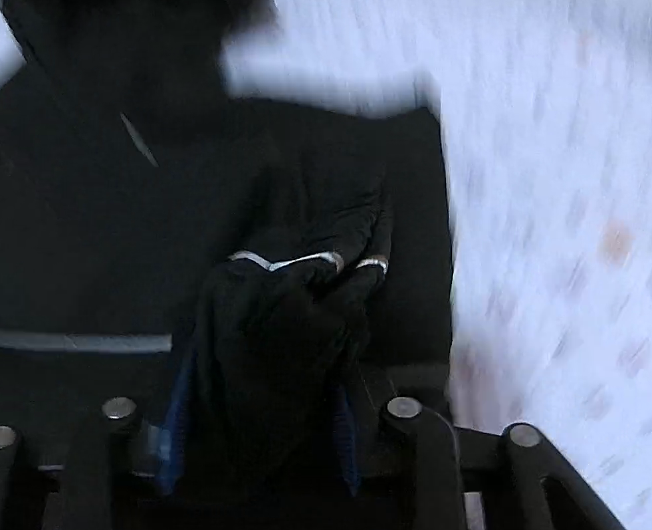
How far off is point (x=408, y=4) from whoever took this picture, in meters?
Approximately 0.297 meters
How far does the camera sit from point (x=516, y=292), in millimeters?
Approximately 171 millimeters
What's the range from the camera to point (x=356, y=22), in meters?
Approximately 0.285 meters
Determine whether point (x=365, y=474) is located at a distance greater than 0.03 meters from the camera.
Yes
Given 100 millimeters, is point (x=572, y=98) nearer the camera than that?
No
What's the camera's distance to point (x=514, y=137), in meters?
Approximately 0.215 meters
